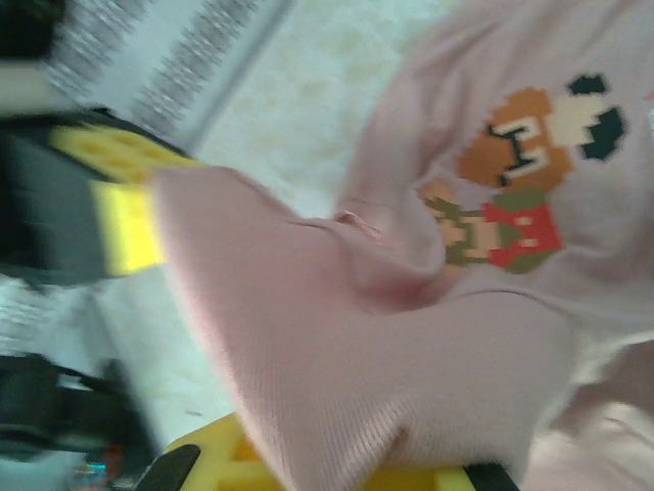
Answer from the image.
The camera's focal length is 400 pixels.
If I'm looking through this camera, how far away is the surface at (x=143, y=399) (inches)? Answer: 17.9
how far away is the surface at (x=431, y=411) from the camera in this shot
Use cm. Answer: 6.9
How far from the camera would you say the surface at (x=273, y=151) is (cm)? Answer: 52.1
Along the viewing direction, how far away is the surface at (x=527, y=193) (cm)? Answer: 26.1
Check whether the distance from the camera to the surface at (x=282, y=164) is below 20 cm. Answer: no
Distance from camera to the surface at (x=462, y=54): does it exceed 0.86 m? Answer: no
